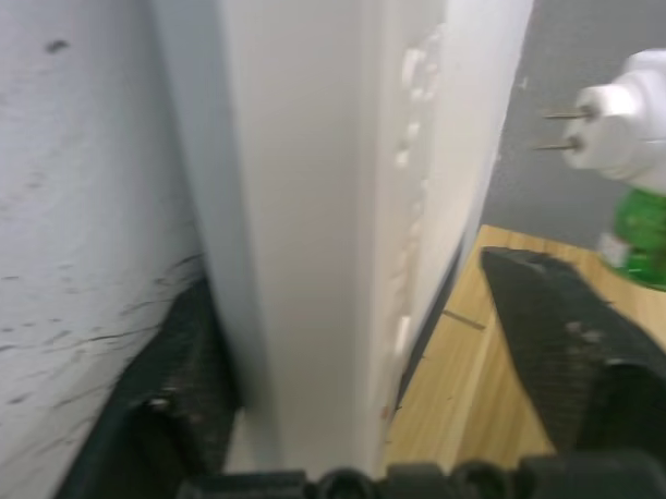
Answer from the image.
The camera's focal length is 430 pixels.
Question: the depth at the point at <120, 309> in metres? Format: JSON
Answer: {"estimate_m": 0.077}

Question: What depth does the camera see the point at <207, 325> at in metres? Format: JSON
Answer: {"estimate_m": 0.073}

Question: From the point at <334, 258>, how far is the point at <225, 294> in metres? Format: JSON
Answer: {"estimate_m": 0.020}

